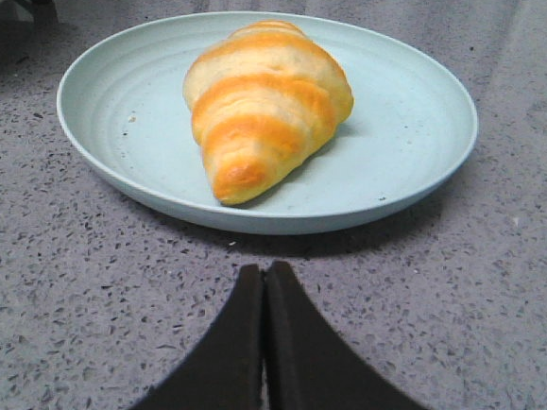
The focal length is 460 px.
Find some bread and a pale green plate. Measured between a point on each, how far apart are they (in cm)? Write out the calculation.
Bread: pixel (263, 109), depth ≈ 19.6 cm
Pale green plate: pixel (406, 159), depth ≈ 22.9 cm
Gap in the image plane ≈ 7.4 cm
Depth gap = 22.9 − 19.6 = 3.3 cm
Distance = √(gap in the image plane² + depth gap²) = √(7.4² + 3.3²) = 8.1 cm
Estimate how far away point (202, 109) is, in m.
0.208
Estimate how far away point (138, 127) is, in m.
0.240
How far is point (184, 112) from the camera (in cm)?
25.5
